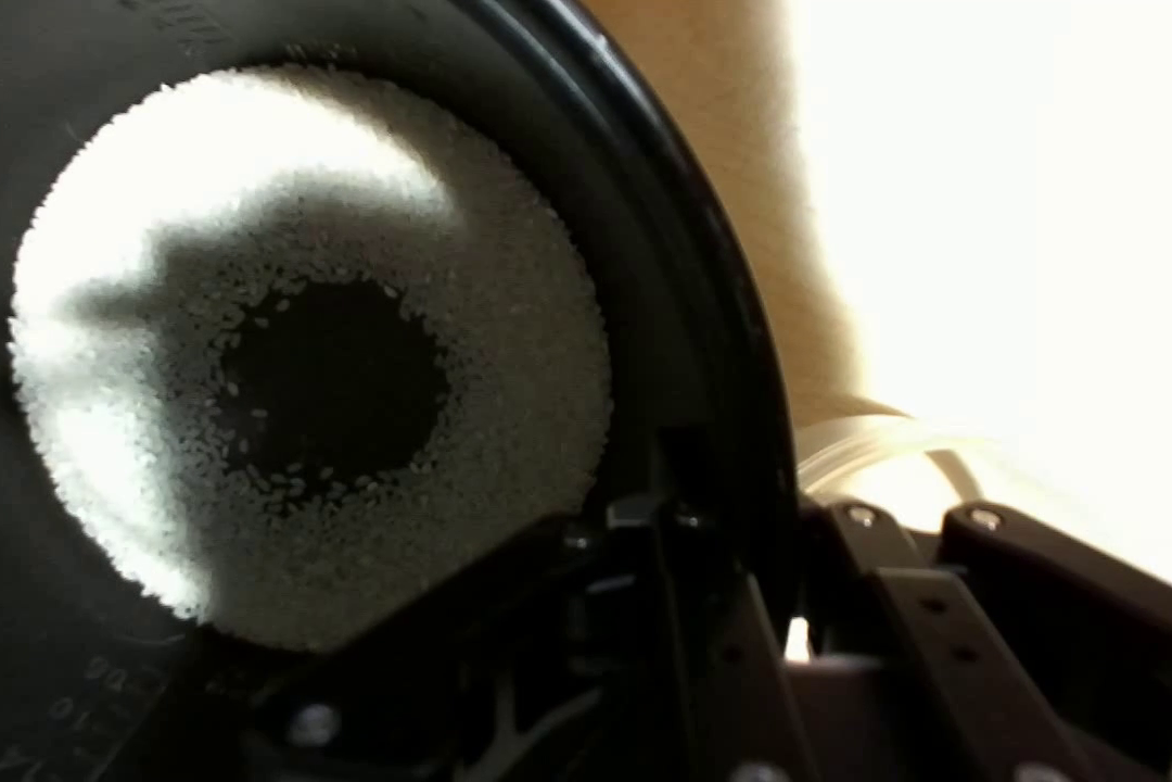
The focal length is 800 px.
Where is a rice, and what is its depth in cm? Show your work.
Location: (277, 557)
Endpoints: (51, 477), (542, 201)
Size in pixels = sqrt((542 - 51)**2 + (477 - 201)**2) = 563 px
Physical size ~ 16.0 cm
Distance from the camera = focal length * physical size / size in pixels = 800 * 16.0 / 563 = 22.7 cm
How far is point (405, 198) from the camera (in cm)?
21.6
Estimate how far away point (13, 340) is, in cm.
22.2
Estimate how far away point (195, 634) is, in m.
0.233
